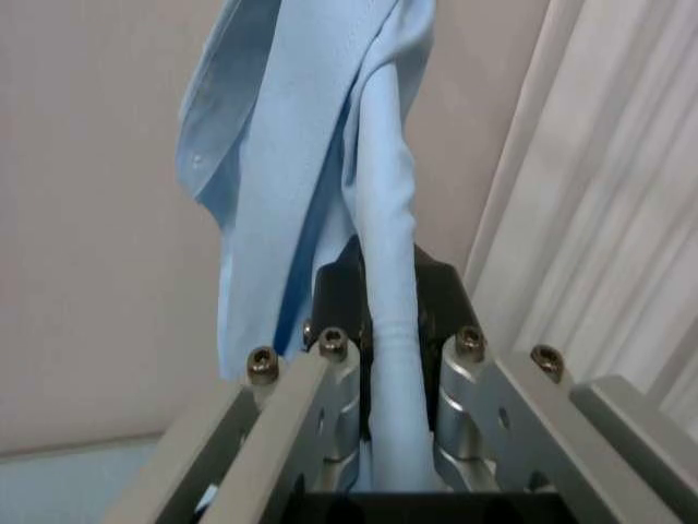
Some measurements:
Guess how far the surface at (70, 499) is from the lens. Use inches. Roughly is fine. 22
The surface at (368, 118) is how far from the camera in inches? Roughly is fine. 5
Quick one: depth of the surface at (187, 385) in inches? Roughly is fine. 24
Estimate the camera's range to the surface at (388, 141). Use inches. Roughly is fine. 5
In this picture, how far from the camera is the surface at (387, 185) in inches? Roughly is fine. 5
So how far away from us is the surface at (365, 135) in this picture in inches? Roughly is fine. 5
